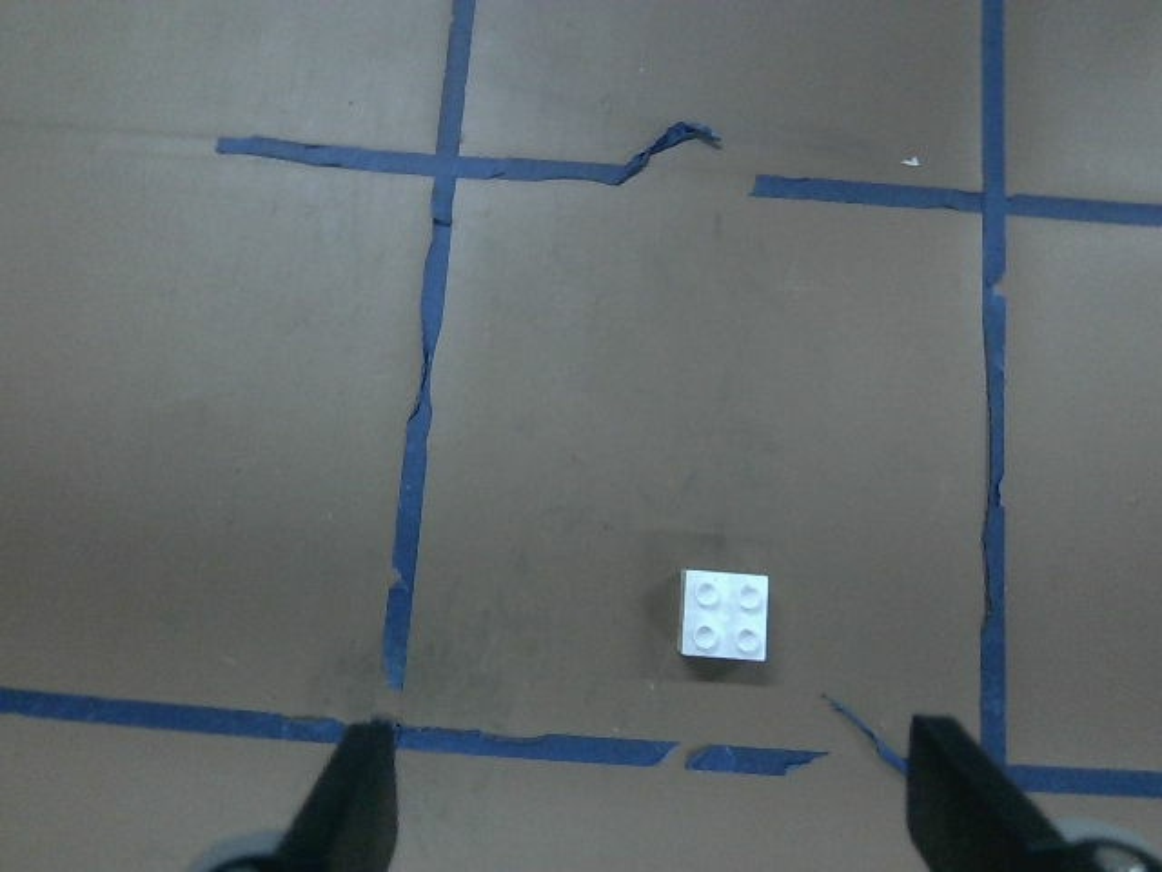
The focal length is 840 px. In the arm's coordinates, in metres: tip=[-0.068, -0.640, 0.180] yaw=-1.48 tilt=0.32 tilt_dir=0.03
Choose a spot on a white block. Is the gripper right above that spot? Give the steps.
White block: pixel (723, 604)
Where the gripper would land: (610, 673)
Offset right in the image ≈ 0.043 m
Offset up in the image ≈ 0.026 m
Image right, in the arm's axes = (cos(yaw), sin(yaw)) = (cos(-1.48), sin(-1.48)) = (0.091, -0.996)
Image up, in the arm's axes = (-sin(yaw), cos(yaw)) = (0.996, 0.091)
Move = offset right × image right + offset up × image up = 0.043 × (0.091, -0.996) + 0.026 × (0.996, 0.091) = (0.030, -0.040) m
Goal = tip + move = (-0.068, -0.640) + (0.030, -0.040) = (-0.038, -0.680) m
Distance to move = √(0.030² + (-0.040)²) = 0.050 m
Lined up (within 0.02 m)? 0.050 ≥ 0.02, so no
